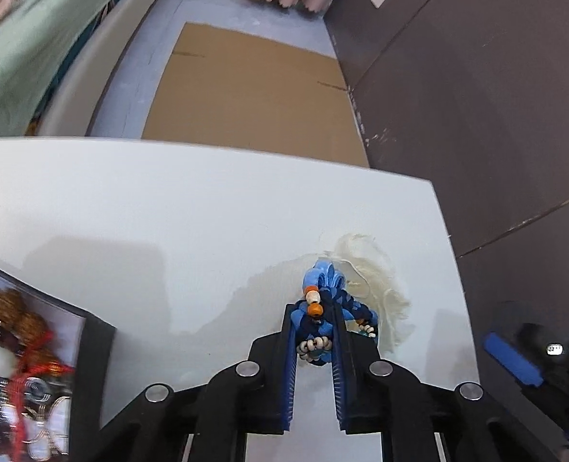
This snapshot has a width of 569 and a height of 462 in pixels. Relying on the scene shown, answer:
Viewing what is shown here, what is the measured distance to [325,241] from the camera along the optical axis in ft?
0.648

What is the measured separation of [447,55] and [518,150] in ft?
1.165

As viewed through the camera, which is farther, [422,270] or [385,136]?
[385,136]

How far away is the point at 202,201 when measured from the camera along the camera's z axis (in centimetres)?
17.7

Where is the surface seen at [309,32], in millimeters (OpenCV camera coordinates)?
(95, -953, 1188)

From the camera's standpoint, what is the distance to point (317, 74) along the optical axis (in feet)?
3.423

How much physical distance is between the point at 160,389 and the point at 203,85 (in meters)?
0.921

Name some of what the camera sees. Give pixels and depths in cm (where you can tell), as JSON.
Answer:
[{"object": "open jewelry box", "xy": [94, 330], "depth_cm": 8.9}, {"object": "blue braided bracelet", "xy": [318, 315]}, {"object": "white table", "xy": [166, 219], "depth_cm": 16.4}]

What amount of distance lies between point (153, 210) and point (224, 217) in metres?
0.044

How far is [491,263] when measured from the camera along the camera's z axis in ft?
1.651

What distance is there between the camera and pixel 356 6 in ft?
3.340

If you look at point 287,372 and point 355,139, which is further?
point 355,139

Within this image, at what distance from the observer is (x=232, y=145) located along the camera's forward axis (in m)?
0.757

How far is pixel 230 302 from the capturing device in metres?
0.159

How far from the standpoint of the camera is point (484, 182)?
20.93 inches

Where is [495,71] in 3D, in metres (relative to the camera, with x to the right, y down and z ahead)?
(0.474, -0.378, 0.478)

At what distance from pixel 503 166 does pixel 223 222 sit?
0.595 metres

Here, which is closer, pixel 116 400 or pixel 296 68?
pixel 116 400
